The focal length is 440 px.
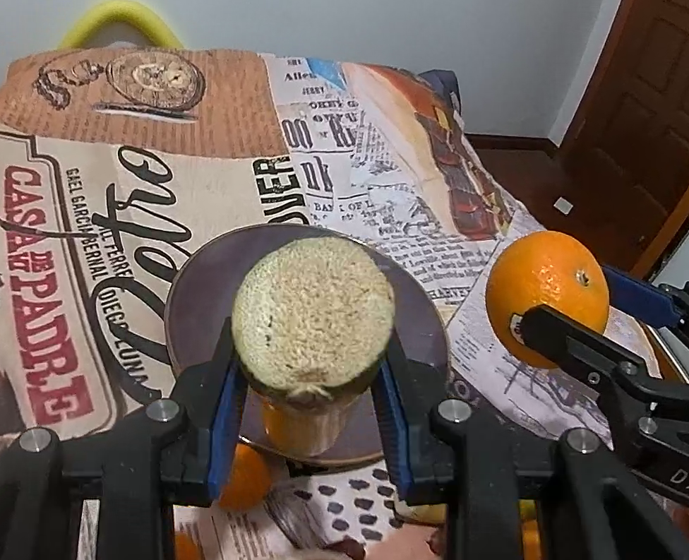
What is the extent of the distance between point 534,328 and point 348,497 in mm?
146

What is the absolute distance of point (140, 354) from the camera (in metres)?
0.25

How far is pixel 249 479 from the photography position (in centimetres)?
20.1

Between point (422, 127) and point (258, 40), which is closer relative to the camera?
point (422, 127)

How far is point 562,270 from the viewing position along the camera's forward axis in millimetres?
163

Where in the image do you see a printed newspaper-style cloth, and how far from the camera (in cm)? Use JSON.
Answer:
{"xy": [63, 214], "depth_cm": 30.9}

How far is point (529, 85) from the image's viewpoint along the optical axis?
1773mm

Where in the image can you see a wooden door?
(684, 44)

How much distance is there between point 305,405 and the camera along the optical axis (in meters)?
0.09

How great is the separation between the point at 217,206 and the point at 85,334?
182 millimetres

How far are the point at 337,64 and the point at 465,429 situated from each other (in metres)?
0.61

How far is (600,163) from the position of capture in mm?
1838

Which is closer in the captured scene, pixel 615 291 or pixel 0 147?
pixel 615 291

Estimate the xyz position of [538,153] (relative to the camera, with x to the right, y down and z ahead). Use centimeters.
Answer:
(105.8, -64.5, 211.0)

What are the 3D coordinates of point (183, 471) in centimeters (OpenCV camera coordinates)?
(-2.6, 3.4, 6.6)

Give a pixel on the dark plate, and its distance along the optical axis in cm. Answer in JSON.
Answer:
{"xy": [197, 298], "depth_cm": 27.2}

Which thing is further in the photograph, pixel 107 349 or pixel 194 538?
pixel 107 349

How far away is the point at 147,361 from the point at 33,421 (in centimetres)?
8.3

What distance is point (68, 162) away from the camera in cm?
34.1

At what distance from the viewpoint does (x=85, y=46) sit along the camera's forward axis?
0.92 meters
